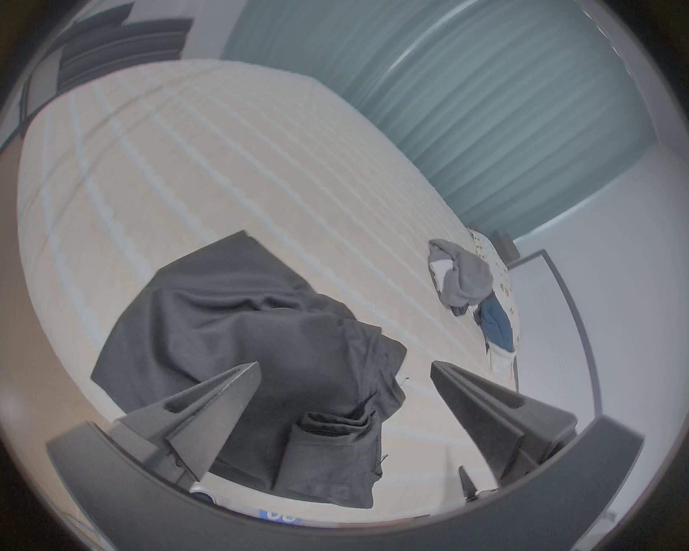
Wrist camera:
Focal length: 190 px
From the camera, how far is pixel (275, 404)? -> 0.144 metres.
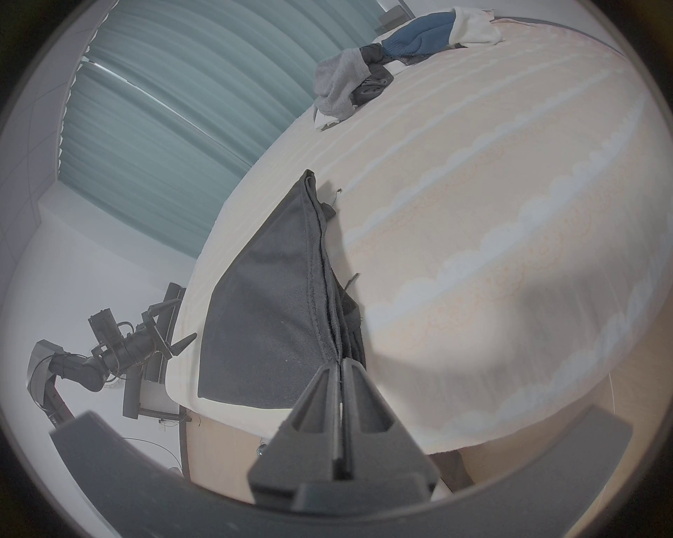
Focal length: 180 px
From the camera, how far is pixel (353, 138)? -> 0.247 metres.
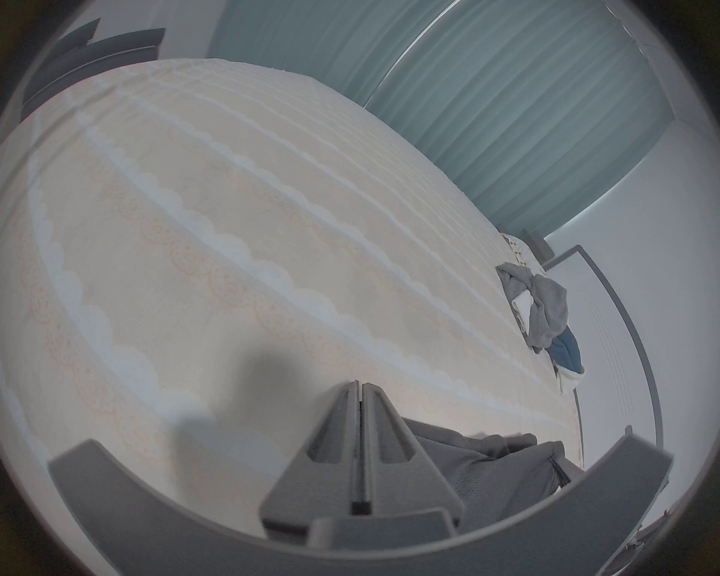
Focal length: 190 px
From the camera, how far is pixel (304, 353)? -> 0.093 metres.
